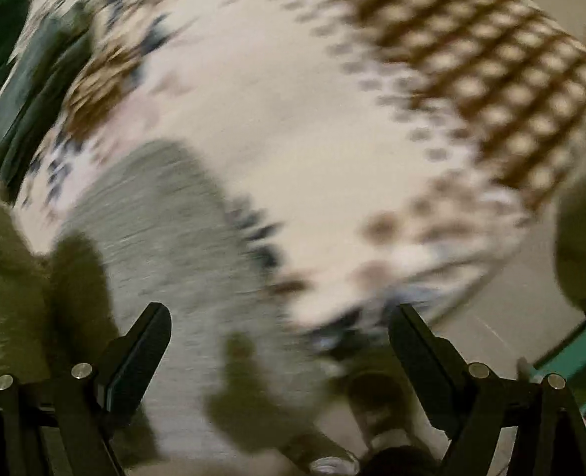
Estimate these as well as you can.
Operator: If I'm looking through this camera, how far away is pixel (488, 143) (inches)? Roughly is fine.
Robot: 7
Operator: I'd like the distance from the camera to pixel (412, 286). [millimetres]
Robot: 207
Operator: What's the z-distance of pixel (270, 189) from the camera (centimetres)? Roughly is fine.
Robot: 24
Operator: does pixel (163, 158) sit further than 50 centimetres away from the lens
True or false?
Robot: False
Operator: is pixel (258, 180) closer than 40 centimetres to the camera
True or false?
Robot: True
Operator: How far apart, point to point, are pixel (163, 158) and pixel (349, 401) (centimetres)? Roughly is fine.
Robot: 64
